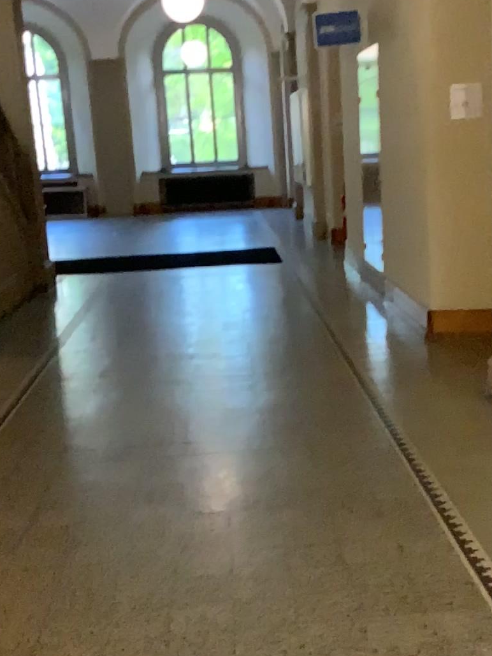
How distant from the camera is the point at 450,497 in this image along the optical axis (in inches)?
157

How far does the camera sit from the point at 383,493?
411cm

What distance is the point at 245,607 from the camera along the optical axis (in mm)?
3202

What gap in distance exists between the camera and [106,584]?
3450 millimetres

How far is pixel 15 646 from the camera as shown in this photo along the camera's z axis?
3.05 metres

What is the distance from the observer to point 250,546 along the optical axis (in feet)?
12.1

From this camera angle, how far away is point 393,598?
10.4 feet

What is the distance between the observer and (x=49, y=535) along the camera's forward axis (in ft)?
12.8
